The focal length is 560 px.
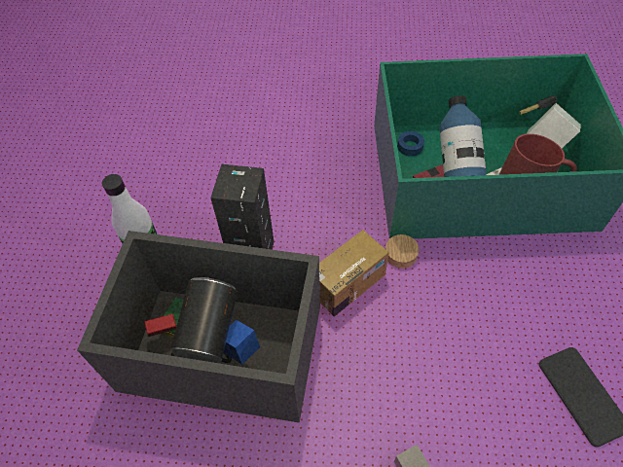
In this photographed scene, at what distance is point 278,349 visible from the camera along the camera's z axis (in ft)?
3.06

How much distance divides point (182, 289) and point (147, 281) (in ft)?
0.22

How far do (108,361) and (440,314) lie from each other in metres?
0.54

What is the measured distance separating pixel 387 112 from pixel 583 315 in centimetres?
48.7

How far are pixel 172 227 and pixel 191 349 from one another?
373 mm

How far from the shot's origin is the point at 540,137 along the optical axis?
1.02 meters

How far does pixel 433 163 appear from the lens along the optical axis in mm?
1156

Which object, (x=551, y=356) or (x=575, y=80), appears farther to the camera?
(x=575, y=80)

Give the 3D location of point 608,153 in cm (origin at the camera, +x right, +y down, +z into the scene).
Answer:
(53.3, -14.4, 100.9)

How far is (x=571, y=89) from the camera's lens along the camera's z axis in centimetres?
114.0

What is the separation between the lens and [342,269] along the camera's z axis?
0.93 meters

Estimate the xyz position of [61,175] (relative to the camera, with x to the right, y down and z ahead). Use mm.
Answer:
(-517, -120, 1165)

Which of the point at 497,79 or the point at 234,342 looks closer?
the point at 234,342

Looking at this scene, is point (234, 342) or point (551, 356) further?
point (551, 356)

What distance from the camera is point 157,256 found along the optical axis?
35.39 inches

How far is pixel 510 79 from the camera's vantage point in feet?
3.68

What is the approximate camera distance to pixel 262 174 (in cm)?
88.1

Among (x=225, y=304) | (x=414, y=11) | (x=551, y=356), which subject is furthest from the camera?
(x=414, y=11)

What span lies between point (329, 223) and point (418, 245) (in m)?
0.17

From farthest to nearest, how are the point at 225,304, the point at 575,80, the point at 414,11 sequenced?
1. the point at 414,11
2. the point at 575,80
3. the point at 225,304

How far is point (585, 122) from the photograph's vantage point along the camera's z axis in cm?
108.9

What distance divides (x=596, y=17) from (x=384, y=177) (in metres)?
0.80

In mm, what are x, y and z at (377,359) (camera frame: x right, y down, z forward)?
(108, 207, 924)
